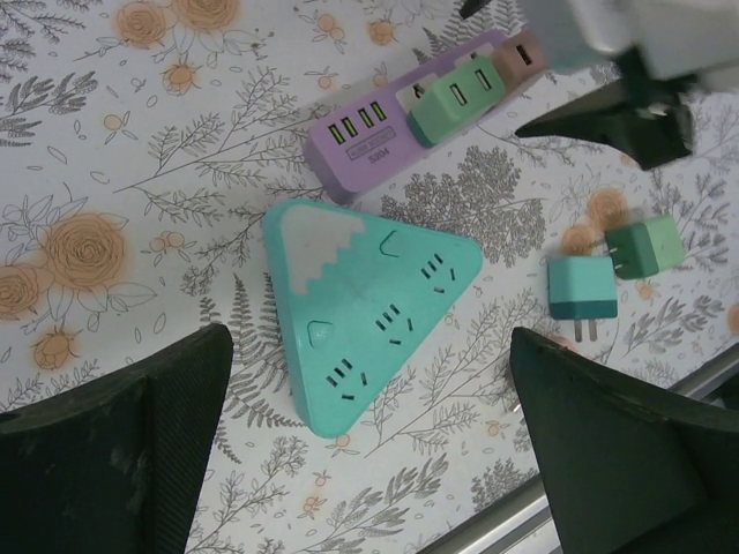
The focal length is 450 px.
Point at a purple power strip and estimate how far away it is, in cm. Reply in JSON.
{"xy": [352, 166], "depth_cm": 26.9}
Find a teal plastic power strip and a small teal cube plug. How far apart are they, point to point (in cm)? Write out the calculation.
Teal plastic power strip: at (365, 283), depth ≈ 25.6 cm
Small teal cube plug: at (581, 279), depth ≈ 31.2 cm
Offset in the image plane ≈ 15.0 cm
Depth offset = 31.2 - 25.6 = 5.6 cm
Straight-line distance = √(offset in the image plane² + depth offset²) = √(15.0² + 5.6²) = 16.0 cm
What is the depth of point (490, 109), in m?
0.271
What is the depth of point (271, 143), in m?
0.288
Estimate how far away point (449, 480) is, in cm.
30.3
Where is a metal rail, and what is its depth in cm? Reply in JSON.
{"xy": [512, 518], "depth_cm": 31.4}
